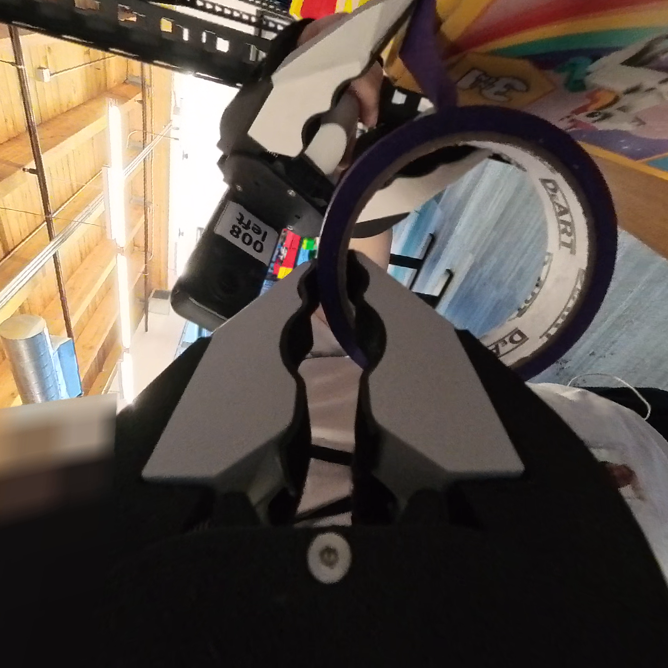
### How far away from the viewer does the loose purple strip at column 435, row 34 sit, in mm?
Around 102 mm

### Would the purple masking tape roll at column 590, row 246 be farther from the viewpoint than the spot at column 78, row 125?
No

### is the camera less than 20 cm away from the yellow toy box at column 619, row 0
Yes

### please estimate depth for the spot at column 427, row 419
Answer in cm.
Around 7.5 cm

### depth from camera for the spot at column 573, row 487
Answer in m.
Around 0.065 m

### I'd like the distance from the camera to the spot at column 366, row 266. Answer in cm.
Around 11.9 cm

